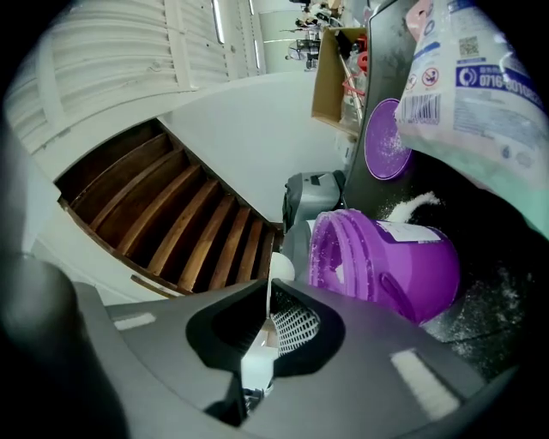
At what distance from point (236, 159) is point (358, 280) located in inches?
56.64

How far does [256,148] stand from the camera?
1.19 metres

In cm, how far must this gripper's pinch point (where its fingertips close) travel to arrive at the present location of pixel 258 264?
163.3

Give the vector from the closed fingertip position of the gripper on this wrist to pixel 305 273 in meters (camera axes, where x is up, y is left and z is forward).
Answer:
(-0.151, -0.125, 0.324)

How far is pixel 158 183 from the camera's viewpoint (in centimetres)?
92.3

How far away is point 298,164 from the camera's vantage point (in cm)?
125.9

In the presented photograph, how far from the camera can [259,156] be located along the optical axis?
4.086 feet

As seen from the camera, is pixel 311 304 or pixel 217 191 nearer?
pixel 311 304

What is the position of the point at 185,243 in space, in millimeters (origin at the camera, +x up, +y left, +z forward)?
(-234, 733, 971)

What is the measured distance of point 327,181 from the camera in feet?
3.26

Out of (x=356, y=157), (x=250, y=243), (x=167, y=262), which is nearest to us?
(x=356, y=157)

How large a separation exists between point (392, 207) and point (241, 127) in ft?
4.23

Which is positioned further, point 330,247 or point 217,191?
point 217,191

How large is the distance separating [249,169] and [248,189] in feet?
0.85

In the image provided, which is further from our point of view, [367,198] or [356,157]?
[356,157]

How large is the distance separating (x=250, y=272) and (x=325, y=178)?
47.29 inches

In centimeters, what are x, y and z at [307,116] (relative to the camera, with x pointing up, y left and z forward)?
(85.6, -30.3, 93.9)

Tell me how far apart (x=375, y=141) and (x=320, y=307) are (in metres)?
0.34

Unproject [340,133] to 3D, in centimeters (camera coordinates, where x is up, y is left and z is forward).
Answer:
(62.7, -52.2, 82.6)

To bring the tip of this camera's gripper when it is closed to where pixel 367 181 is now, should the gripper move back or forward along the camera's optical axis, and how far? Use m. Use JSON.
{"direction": "forward", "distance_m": 0.180}

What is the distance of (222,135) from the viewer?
3.677ft

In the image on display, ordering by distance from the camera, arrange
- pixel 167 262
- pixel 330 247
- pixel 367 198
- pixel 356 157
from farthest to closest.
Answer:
1. pixel 167 262
2. pixel 356 157
3. pixel 367 198
4. pixel 330 247

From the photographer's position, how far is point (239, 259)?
4.605 feet

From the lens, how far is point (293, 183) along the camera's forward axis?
1.04 metres

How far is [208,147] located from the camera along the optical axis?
47.41 inches

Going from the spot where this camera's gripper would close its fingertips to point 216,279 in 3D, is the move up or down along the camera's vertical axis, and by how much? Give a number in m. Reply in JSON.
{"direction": "down", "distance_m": 0.540}

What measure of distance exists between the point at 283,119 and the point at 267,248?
154.4cm
